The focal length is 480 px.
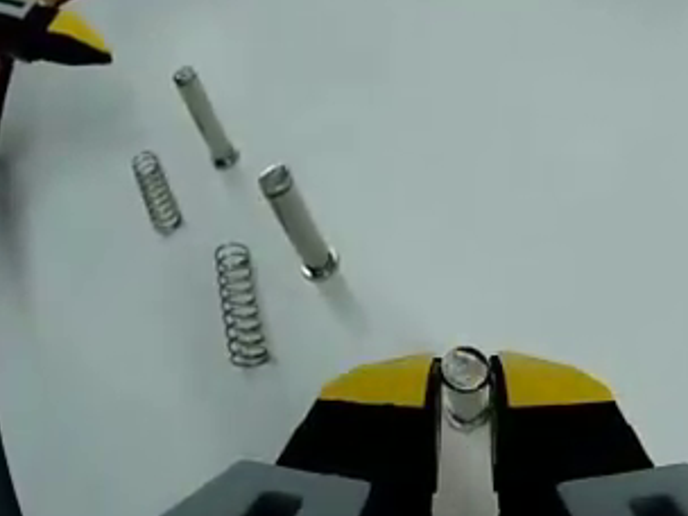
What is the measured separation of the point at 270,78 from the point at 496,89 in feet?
0.463

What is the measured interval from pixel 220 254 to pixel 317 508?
0.170 m

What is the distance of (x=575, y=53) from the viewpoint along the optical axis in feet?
0.803

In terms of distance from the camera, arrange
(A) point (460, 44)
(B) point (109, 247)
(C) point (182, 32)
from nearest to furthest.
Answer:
(B) point (109, 247), (A) point (460, 44), (C) point (182, 32)

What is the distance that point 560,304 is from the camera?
172 millimetres

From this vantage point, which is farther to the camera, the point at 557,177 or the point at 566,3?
the point at 566,3

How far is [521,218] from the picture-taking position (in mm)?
196

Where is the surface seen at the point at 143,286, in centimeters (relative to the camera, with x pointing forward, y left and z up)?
(22.1, 9.8, -1.8)

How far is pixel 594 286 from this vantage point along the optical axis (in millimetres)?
172

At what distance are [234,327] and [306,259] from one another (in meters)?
0.044

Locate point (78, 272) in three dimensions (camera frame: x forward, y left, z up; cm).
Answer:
(23.5, 14.6, -1.6)

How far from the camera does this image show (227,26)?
13.32 inches

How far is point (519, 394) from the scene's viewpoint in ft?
0.311

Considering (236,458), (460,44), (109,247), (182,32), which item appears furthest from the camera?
(182,32)

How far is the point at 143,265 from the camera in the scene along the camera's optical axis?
0.228 metres

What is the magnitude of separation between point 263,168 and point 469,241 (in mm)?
112

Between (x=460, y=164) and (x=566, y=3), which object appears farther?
(x=566, y=3)

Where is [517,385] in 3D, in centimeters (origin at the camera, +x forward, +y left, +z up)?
(9.8, -3.6, -2.9)

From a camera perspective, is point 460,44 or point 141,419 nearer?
point 141,419

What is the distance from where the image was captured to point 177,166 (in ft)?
0.855

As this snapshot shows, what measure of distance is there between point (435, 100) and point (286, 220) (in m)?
0.124

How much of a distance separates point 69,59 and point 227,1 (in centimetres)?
17.6

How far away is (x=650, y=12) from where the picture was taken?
0.835ft
